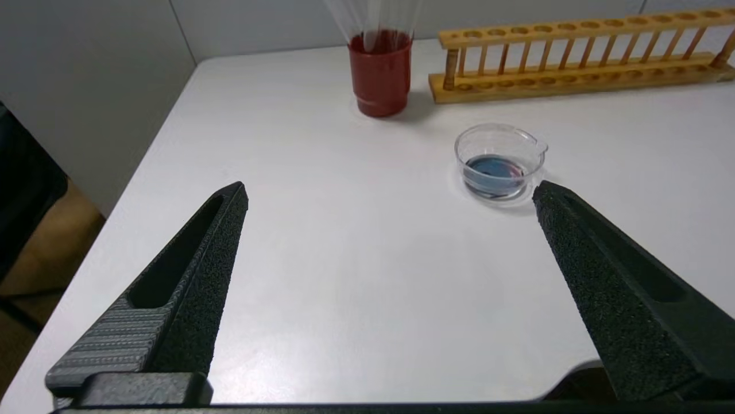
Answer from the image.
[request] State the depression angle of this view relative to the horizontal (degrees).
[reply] 47
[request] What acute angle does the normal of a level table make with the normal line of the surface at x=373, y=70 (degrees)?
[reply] 88
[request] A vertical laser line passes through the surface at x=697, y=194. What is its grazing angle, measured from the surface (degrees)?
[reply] 90
